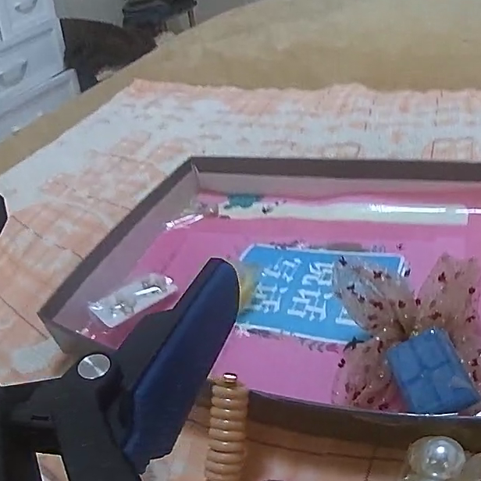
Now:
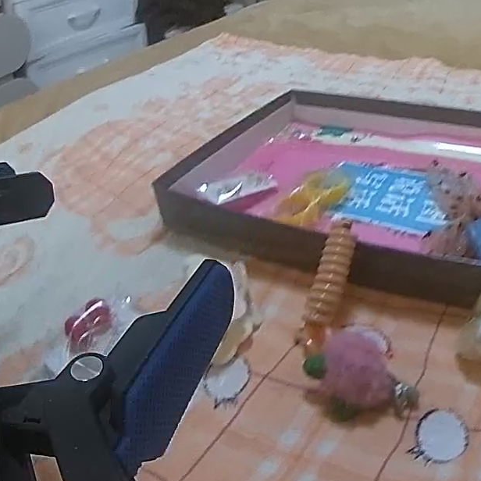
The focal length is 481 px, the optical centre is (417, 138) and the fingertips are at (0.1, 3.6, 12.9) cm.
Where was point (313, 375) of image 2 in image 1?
out of view
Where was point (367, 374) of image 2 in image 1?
out of view
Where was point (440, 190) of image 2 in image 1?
[353, 297]
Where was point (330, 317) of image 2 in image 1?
out of view
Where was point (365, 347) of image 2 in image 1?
out of view
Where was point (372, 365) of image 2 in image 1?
out of view
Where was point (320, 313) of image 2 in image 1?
out of view
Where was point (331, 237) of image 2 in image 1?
[216, 397]
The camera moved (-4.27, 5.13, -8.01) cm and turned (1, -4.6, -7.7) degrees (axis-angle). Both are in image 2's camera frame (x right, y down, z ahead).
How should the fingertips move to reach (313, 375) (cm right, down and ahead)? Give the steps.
In image 1: out of view, so can't triangulate
Depth by eye ~ 20.9 cm
Right of the camera ~ -5.1 cm
Down from the camera ~ 11.5 cm
From the fingertips = (right, down, depth) - fingertips = (-5.1, 11.5, 20.9) - (0.1, 3.6, 12.9) = (-5.2, 7.9, 8.0) cm
Between the fingers? no
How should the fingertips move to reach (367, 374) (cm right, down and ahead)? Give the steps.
In image 1: out of view, so can't triangulate
Depth by eye ~ 20.1 cm
Right of the camera ~ -2.3 cm
Down from the camera ~ 10.8 cm
From the fingertips = (right, down, depth) - fingertips = (-2.3, 10.8, 20.1) - (0.1, 3.6, 12.9) = (-2.4, 7.2, 7.2) cm
Between the fingers? no
